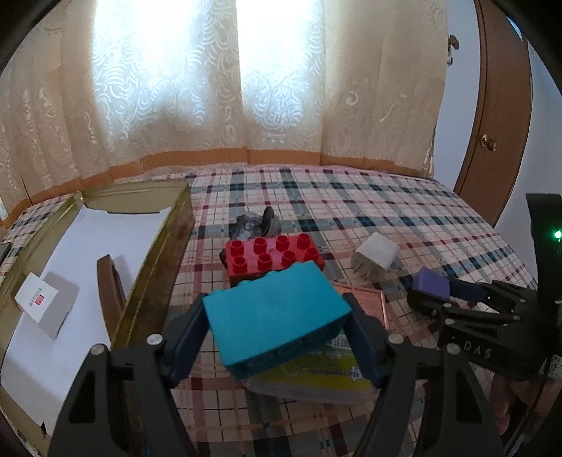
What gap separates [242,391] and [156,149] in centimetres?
41.3

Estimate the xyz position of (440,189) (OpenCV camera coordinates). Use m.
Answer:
(0.429, -0.133, 0.423)

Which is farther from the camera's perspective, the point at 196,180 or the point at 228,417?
the point at 196,180

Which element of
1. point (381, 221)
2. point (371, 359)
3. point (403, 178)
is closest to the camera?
point (371, 359)

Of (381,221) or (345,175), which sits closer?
(381,221)

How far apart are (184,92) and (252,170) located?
19.2cm

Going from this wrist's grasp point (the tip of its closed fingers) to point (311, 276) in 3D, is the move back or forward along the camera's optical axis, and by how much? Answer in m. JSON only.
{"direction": "back", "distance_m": 0.021}

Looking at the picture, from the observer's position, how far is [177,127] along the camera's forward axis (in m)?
0.321

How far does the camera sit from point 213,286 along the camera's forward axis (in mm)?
178

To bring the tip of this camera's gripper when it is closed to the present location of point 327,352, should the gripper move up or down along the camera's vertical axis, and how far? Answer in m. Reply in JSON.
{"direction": "down", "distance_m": 0.032}

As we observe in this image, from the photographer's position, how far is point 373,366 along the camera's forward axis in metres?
0.065

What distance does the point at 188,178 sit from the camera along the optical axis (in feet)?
1.117

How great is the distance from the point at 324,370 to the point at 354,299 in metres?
0.045

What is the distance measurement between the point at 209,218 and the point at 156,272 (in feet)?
0.412

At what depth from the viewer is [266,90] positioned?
0.968 feet

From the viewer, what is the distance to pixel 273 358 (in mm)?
86

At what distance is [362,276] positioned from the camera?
0.196 meters

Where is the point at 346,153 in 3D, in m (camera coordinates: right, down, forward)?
(0.149, -0.182, 0.405)

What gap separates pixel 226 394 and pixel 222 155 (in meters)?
0.369

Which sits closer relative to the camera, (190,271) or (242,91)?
(190,271)

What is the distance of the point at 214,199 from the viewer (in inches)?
11.50

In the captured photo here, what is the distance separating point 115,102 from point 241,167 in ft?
0.897

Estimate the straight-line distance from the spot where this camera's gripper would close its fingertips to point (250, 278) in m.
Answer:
0.019

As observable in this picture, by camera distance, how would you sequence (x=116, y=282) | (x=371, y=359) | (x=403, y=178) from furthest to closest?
(x=403, y=178) → (x=116, y=282) → (x=371, y=359)

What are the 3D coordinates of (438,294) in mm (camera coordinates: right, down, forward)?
(151, 50, 151)

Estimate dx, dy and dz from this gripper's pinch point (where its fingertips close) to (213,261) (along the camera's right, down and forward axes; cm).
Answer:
(-5.9, -1.5, 7.0)

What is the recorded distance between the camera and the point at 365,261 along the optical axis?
0.624 ft
